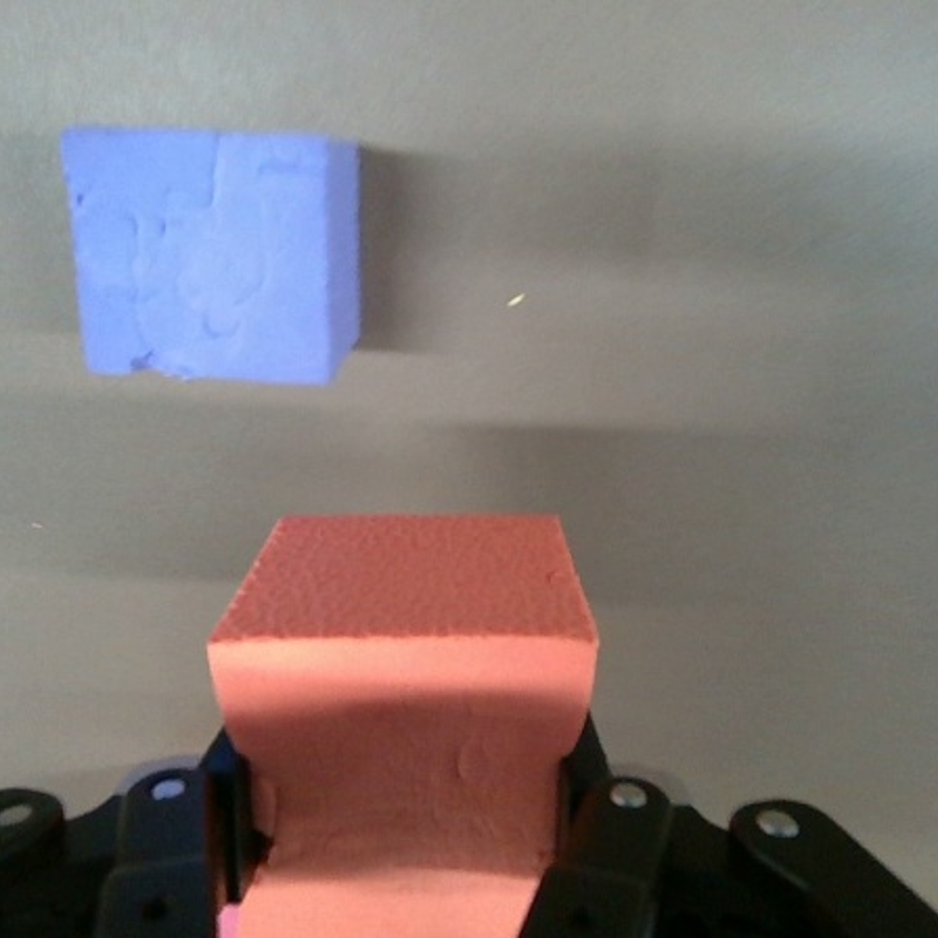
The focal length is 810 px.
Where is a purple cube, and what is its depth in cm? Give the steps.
Pixel: (210, 254)
Edge pixels: (206, 378), (212, 133)
Apparent size = sqrt((212 - 206)^2 + (378 - 133)^2) = 245 px
True size: about 5.5 cm
Depth = focal length * true size / apparent size = 810 * 5.5 / 245 = 18.2 cm
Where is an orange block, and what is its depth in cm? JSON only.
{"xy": [400, 645], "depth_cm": 11.6}
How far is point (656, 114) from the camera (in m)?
0.229
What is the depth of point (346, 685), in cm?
11.8
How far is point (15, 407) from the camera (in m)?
0.260
